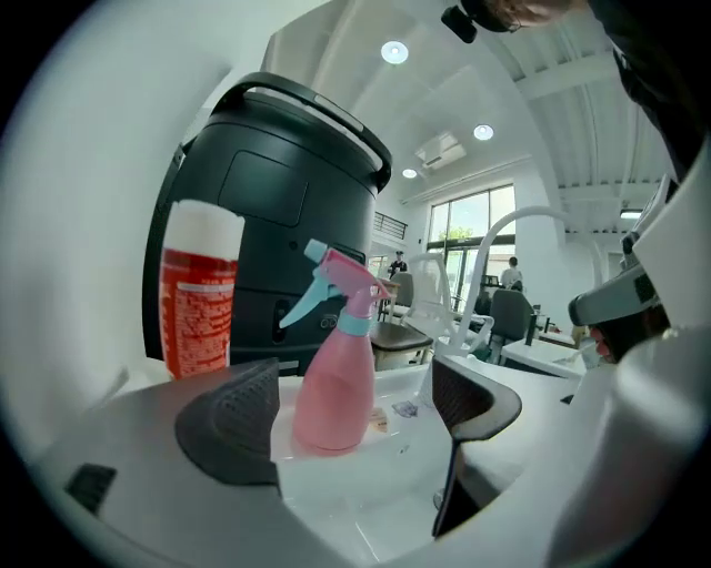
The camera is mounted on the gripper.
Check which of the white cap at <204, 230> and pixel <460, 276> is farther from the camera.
Pixel <460, 276>
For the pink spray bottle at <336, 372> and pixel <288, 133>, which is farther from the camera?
Pixel <288, 133>
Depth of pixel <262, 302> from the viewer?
Around 11.6 in
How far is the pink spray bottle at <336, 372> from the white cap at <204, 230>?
Around 5.8 in
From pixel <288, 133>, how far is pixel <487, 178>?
Around 243.5 in
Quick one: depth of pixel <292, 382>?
Around 8.4 in
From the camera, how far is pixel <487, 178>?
Around 151.9 in
